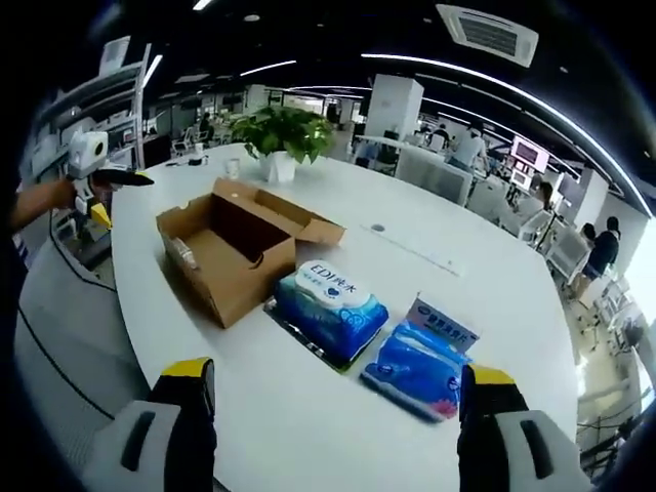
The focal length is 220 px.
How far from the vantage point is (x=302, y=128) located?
620 mm

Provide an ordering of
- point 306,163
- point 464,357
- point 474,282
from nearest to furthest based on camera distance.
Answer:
1. point 464,357
2. point 474,282
3. point 306,163

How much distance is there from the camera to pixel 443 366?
20.5cm

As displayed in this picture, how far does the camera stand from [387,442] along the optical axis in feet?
0.606

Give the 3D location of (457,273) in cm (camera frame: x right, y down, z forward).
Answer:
(28.7, 2.1, 46.6)

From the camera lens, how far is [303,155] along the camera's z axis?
689 mm

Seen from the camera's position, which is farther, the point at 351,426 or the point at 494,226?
the point at 494,226

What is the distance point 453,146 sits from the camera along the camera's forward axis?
2130mm

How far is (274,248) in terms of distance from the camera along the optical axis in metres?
0.292

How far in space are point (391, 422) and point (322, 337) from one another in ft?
0.470

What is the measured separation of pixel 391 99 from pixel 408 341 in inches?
232.62

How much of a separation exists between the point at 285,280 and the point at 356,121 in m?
6.373

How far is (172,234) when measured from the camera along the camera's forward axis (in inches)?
14.85

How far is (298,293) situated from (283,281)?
0.033 metres

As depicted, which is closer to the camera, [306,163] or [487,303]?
[487,303]

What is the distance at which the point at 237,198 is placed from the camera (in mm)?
494

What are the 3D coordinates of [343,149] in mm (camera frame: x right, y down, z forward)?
(151, -3036, 5122)

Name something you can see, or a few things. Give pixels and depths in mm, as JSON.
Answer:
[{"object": "table", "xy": [309, 429], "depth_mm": 191}]
